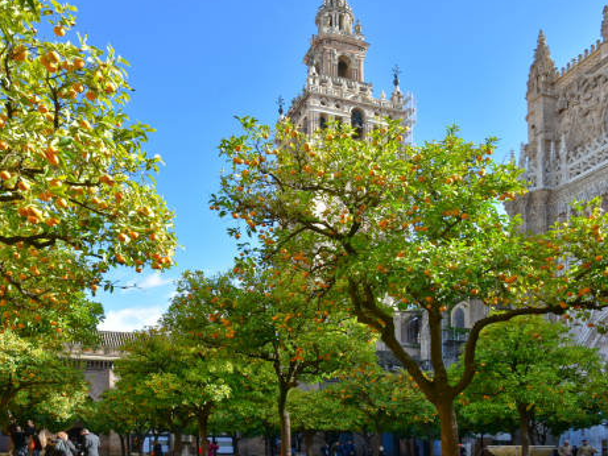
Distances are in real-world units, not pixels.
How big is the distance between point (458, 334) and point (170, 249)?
51.8 m

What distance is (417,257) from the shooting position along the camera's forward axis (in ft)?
41.3

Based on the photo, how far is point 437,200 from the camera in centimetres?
1390

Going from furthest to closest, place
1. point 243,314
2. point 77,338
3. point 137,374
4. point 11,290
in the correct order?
point 137,374
point 77,338
point 243,314
point 11,290

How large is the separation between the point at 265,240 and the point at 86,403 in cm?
3646

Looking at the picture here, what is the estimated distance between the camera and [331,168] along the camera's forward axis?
44.7 feet

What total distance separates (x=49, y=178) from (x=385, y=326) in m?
9.41

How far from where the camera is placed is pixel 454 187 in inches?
542

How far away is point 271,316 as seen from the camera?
62.7 feet

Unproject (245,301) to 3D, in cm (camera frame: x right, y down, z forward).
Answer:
(-154, 194, 1936)

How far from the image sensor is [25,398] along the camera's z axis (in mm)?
32196

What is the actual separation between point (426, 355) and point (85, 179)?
54.6 m

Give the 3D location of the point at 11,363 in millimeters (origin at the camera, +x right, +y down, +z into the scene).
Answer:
(-10297, 4754, 25602)

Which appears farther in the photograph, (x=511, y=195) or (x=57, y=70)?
(x=511, y=195)

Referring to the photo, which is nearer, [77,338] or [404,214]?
[404,214]

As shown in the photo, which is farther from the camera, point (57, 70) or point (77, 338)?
point (77, 338)

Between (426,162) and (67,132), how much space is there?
8216 mm

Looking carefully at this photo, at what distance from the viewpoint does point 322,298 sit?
15196mm

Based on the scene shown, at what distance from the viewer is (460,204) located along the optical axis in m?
13.7

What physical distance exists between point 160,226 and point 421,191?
6.44 metres

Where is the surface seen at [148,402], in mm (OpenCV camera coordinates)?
(-6461, 7253, 30297)

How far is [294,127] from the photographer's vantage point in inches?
545

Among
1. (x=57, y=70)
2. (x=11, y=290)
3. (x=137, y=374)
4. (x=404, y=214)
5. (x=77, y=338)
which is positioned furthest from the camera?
(x=137, y=374)
